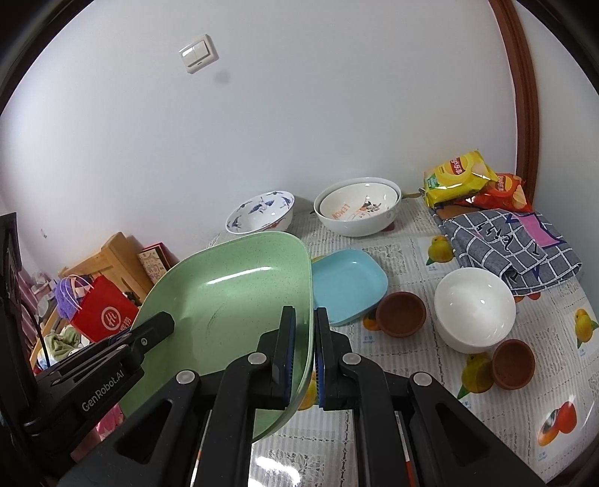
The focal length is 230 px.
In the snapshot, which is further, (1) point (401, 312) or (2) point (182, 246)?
(2) point (182, 246)

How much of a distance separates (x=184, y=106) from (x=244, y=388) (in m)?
0.67

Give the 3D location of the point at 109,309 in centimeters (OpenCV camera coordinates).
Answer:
(-69.4, 19.4, 58.7)

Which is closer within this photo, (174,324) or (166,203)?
(174,324)

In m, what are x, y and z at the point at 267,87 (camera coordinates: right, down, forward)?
(-0.087, -0.395, 0.434)

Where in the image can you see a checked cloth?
[513,245]

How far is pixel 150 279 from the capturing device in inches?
33.46

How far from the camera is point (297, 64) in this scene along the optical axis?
392mm

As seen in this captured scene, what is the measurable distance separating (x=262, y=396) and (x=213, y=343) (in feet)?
0.33

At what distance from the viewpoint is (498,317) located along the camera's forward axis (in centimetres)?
22.5

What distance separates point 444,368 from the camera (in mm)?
235

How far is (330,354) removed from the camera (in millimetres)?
82

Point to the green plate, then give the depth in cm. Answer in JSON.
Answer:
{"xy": [231, 296], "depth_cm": 17.1}

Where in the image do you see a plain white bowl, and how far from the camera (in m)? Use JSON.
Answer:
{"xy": [473, 312], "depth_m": 0.262}

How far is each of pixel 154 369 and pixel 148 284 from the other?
0.92 meters

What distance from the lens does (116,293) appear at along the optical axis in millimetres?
634

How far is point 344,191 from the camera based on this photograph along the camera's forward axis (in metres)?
0.56

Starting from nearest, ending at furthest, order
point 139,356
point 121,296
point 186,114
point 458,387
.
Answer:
point 139,356 < point 458,387 < point 186,114 < point 121,296

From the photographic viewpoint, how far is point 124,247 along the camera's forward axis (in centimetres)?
74.3

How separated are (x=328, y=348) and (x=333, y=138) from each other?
0.53 m

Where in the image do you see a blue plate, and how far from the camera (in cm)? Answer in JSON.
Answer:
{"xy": [347, 287], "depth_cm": 38.9}
